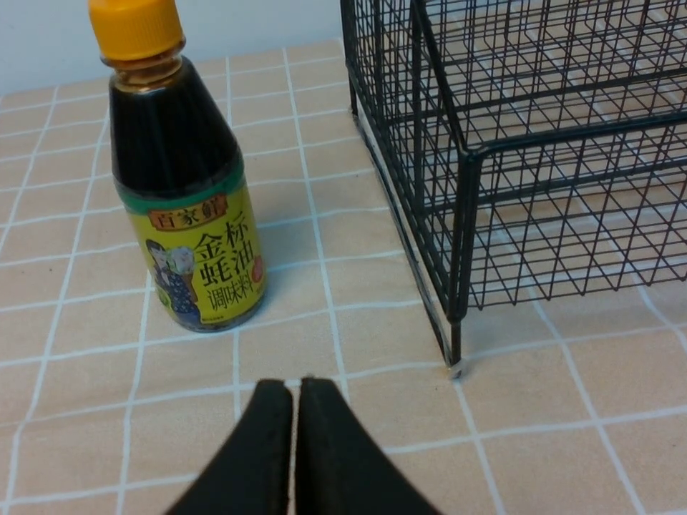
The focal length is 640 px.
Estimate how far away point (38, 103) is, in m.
0.540
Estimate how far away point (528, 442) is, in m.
0.255
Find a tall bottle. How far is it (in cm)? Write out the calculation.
Location: (178, 158)
Edge pixels: (113, 174), (238, 147)
Span in the image = √((238 - 113)² + (174 - 147)²) = 128 px
True span ≈ 5.2 cm
Depth = focal length · true span / span in the image = 640 · 5.2 / 128 = 26.0 cm
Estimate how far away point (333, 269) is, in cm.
34.4
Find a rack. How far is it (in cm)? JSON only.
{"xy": [544, 108], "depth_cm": 42.9}
